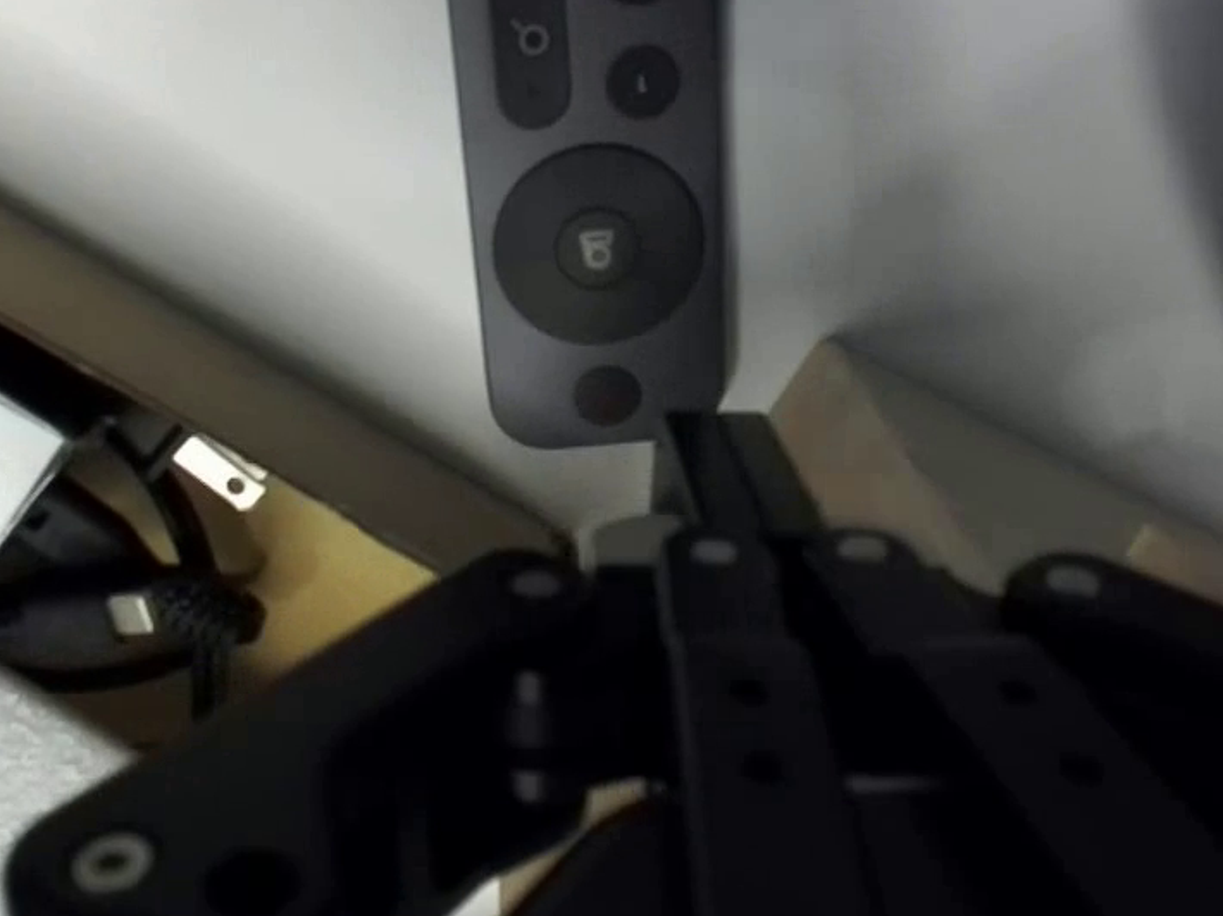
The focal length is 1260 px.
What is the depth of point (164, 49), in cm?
22.2
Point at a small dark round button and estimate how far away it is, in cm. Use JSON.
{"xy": [607, 396], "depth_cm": 24.4}
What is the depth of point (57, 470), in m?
0.213
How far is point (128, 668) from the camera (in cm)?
23.7
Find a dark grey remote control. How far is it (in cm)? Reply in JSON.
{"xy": [581, 117], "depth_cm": 22.2}
